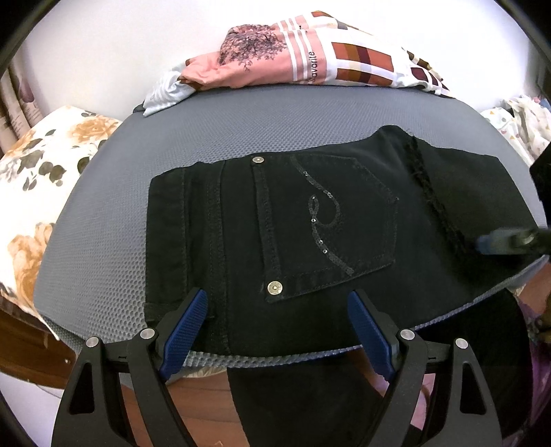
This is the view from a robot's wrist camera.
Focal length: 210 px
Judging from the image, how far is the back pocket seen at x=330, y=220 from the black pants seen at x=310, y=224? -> 1.7 cm.
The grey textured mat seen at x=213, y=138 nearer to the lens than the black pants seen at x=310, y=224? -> No.
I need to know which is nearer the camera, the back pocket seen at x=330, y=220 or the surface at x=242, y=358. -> The surface at x=242, y=358.
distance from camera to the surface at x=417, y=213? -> 16.5 cm.
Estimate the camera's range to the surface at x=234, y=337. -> 12.2 cm.
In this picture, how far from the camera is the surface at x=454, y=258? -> 14.0 cm.
